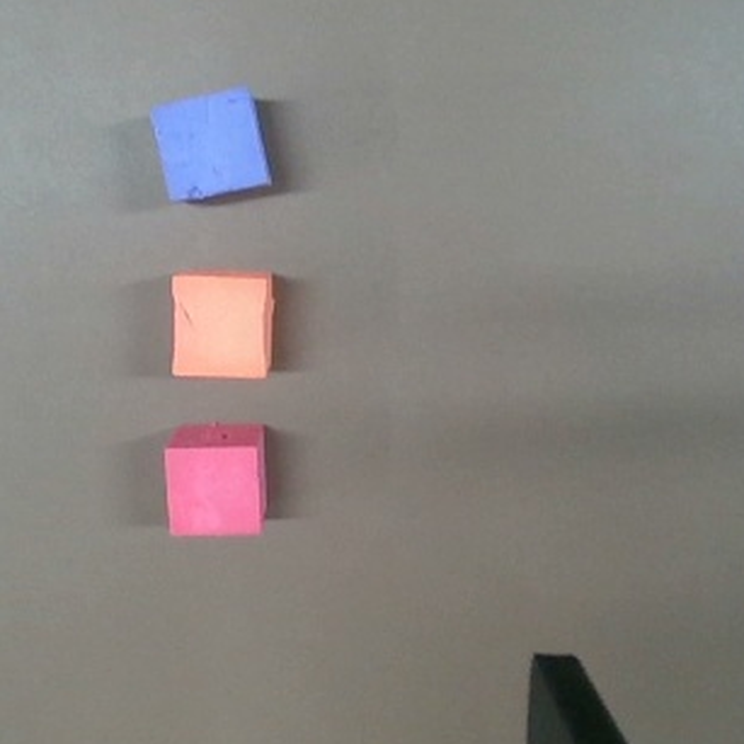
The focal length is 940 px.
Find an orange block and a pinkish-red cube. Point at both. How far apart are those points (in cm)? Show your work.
Orange block: at (219, 323), depth ~ 59.5 cm
Pinkish-red cube: at (214, 483), depth ~ 60.8 cm
Gap in the image plane ~ 10.3 cm
Depth gap = 60.8 - 59.5 = 1.3 cm
Total distance = sqrt(gap in the image plane**2 + depth gap**2) = sqrt(10.3**2 + 1.3**2) = 10.4 cm
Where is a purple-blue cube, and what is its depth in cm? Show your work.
Position in the image: (209, 146)
Edges: (158, 158), (262, 135)
Span in the image = sqrt((262 - 158)**2 + (158 - 135)**2) = 107 px
Real span ~ 6.5 cm
Distance from the camera = focal length * real span / span in the image = 940 * 6.5 / 107 = 57.1 cm
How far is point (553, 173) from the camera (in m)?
0.63
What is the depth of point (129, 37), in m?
0.62
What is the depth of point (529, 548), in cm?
67.1
